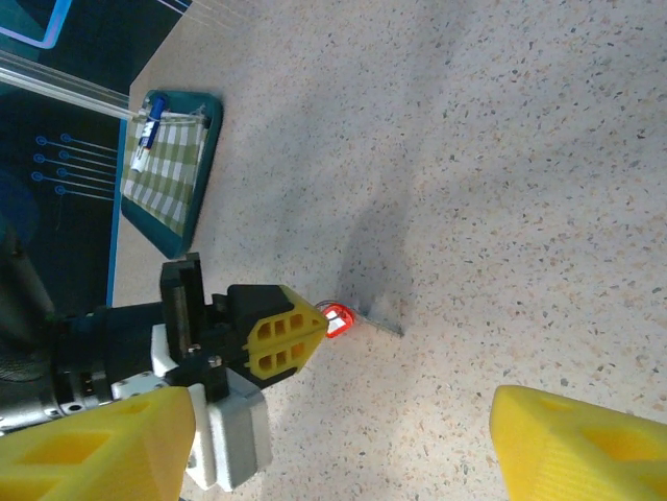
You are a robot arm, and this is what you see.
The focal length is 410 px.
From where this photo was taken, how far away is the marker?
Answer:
65.5 cm
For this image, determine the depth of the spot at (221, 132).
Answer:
50.6 cm
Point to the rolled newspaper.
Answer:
not in this picture
